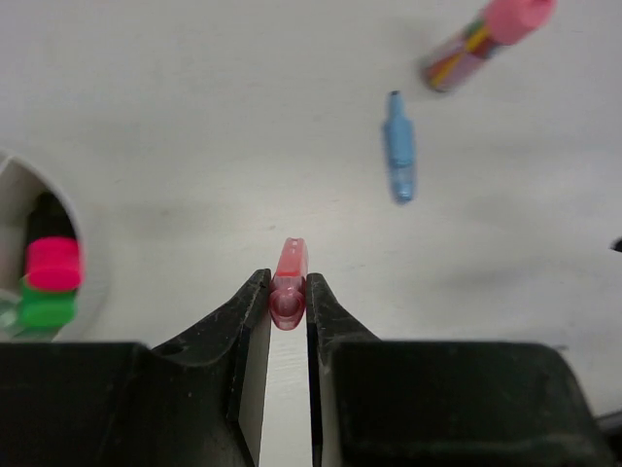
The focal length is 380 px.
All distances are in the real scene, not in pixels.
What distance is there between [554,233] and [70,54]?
1.724 ft

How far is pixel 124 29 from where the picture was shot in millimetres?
337

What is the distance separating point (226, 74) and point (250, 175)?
99mm

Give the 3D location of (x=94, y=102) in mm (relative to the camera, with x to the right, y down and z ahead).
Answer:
(-180, -115, 325)

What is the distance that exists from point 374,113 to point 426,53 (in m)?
0.099

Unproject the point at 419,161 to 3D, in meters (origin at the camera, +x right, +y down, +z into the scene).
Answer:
(0.121, -0.079, 0.400)

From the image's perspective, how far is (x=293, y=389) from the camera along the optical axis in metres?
0.344

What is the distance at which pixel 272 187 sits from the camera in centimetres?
35.7

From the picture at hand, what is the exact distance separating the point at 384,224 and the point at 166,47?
26.3 centimetres

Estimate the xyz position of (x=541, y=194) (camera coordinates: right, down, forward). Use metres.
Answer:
(0.276, -0.050, 0.438)

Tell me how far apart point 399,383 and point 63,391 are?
0.028 m

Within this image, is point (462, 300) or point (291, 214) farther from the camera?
point (462, 300)

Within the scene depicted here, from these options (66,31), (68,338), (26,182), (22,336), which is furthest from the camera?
(66,31)

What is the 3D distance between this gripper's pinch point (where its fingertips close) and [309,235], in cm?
21.4

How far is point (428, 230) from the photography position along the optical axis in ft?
1.296

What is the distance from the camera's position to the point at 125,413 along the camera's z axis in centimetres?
3.6

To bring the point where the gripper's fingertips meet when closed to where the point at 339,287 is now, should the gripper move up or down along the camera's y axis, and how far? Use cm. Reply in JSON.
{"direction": "down", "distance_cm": 3.1}

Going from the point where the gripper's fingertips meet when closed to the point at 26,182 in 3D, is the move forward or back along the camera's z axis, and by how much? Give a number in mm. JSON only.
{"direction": "forward", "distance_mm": 93}

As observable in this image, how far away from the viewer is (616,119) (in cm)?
47.9

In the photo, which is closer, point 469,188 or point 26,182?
point 26,182

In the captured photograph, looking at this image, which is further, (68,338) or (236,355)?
(68,338)

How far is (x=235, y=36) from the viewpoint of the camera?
1.188 ft

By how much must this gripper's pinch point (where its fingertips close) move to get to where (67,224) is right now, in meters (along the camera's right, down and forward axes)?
(-0.143, -0.025, 0.088)

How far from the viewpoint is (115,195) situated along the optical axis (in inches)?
12.66

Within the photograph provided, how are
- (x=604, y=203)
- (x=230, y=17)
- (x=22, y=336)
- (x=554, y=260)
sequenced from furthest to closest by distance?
(x=604, y=203) > (x=554, y=260) > (x=230, y=17) > (x=22, y=336)

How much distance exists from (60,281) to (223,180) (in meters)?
0.169

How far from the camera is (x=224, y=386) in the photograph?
2.44 inches
